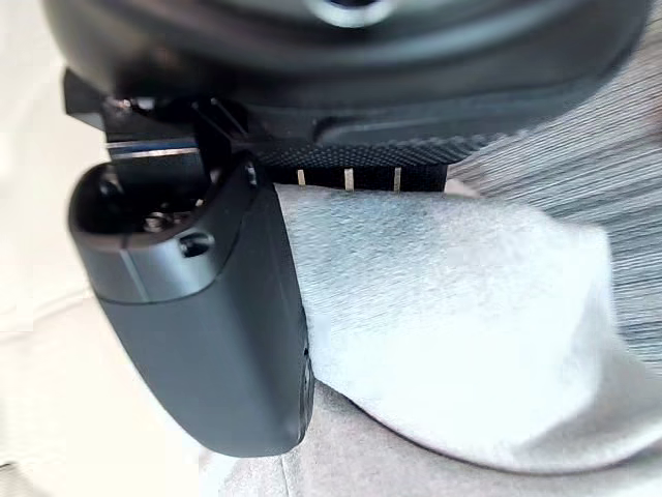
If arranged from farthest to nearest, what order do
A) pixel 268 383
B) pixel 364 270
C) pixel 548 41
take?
1. pixel 364 270
2. pixel 268 383
3. pixel 548 41

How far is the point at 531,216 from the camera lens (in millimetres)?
95

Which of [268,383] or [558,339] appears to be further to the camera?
[558,339]

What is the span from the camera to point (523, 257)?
0.292 feet

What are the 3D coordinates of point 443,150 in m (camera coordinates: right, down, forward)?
(0.024, -0.023, 0.072)

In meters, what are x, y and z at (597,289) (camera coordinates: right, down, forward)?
(0.079, 0.011, 0.095)

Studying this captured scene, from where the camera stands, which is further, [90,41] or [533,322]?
[533,322]

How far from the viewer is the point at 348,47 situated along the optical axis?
40 mm

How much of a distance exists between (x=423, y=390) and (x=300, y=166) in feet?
0.239

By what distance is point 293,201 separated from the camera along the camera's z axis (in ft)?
0.286

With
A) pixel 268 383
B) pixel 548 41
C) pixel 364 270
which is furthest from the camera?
pixel 364 270

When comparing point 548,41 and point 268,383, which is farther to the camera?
point 268,383

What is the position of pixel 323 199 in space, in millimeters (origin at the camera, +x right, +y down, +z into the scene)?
(-4, -15, 89)

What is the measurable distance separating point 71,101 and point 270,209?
1.44 inches

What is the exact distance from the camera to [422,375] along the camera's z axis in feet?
0.297

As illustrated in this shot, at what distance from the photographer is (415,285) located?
8.6 centimetres

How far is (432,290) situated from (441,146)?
0.039 metres

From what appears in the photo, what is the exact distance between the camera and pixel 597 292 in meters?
0.095

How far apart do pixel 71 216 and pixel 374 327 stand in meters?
0.069

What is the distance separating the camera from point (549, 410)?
92mm

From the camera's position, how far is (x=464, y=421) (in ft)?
0.307

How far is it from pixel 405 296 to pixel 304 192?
4.1 centimetres

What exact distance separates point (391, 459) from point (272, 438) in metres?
0.045
